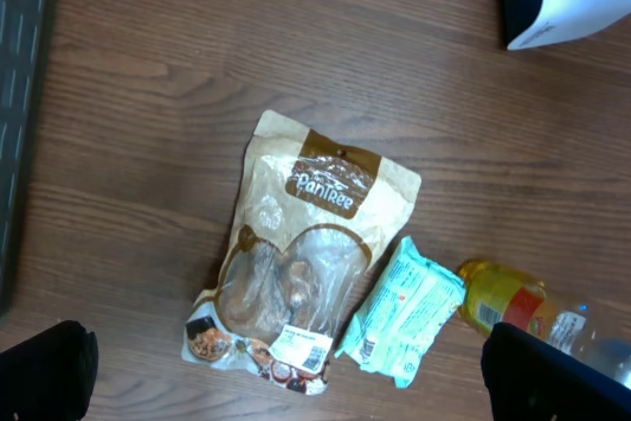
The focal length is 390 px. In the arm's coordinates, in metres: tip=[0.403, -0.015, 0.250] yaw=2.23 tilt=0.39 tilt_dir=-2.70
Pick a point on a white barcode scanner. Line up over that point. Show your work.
White barcode scanner: pixel (547, 18)
Where the gripper would land: (251, 227)
Gap right in the picture: about 0.225 m
Gap up in the picture: about 0.167 m
Picture right, in the arm's axes = (cos(yaw), sin(yaw)) = (cos(2.23), sin(2.23)) = (-0.612, 0.790)
Picture up, in the arm's axes = (-sin(yaw), cos(yaw)) = (-0.790, -0.612)
Move = gap right * picture right + gap up * picture up = 0.225 * (-0.612, 0.790) + 0.167 * (-0.790, -0.612) = (-0.270, 0.076) m
Target = tip + move = (0.403, -0.015) + (-0.270, 0.076) = (0.133, 0.061) m
Distance to move = sqrt((-0.270)^2 + 0.076^2) = 0.280 m
Lined up before moving (within 0.02 m)? 0.280 >= 0.02, so no
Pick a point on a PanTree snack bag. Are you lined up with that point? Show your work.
PanTree snack bag: pixel (328, 196)
Where the gripper would land: (251, 227)
Gap right in the picture: about 0.067 m
Gap up in the picture: about 0.026 m
Picture right, in the arm's axes = (cos(yaw), sin(yaw)) = (cos(2.23), sin(2.23)) = (-0.612, 0.790)
Picture up, in the arm's axes = (-sin(yaw), cos(yaw)) = (-0.790, -0.612)
Move = gap right * picture right + gap up * picture up = 0.067 * (-0.612, 0.790) + 0.026 * (-0.790, -0.612) = (-0.062, 0.037) m
Target = tip + move = (0.403, -0.015) + (-0.062, 0.037) = (0.341, 0.022) m
Distance to move = sqrt((-0.062)^2 + 0.037^2) = 0.072 m
Lined up (within 0.02 m)? 0.072 >= 0.02, so no
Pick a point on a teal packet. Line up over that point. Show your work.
Teal packet: pixel (418, 294)
Where the gripper would land: (251, 227)
Gap right in the picture: about 0.146 m
Gap up in the picture: about -0.058 m
Picture right, in the arm's axes = (cos(yaw), sin(yaw)) = (cos(2.23), sin(2.23)) = (-0.612, 0.790)
Picture up, in the arm's axes = (-sin(yaw), cos(yaw)) = (-0.790, -0.612)
Move = gap right * picture right + gap up * picture up = 0.146 * (-0.612, 0.790) + (-0.058) * (-0.790, -0.612) = (-0.044, 0.151) m
Target = tip + move = (0.403, -0.015) + (-0.044, 0.151) = (0.359, 0.136) m
Distance to move = sqrt((-0.044)^2 + 0.151^2) = 0.157 m
Lined up before moving (within 0.02 m)? 0.157 >= 0.02, so no
